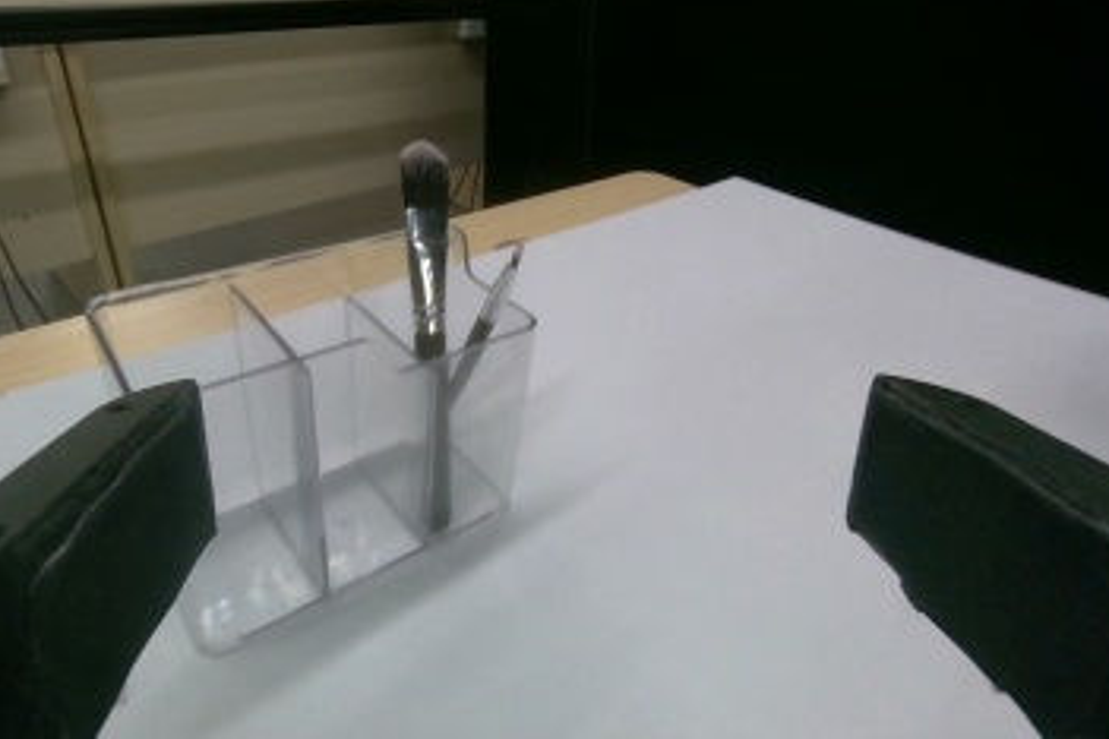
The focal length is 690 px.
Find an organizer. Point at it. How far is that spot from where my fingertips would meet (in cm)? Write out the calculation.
Where the fingertips would meet: pixel (520, 405), depth: about 11.4 cm
Organizer: pixel (323, 396), depth: about 18.9 cm
Ahead = object depth - fingertip depth = 18.9 - 11.4 = 7.5 cm
Right of the fingertips: about -4.8 cm
Down from the fingertips: about 0.3 cm
Distance = sqrt(ahead^2 + right^2 + down^2) = sqrt(7.5^2 + (-4.8)^2 + 0.3^2) = 8.9 cm
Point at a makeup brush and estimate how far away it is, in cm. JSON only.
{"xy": [421, 156], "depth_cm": 24.5}
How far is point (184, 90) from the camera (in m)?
1.338
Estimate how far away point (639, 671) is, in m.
0.219
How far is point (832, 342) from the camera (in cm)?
39.9
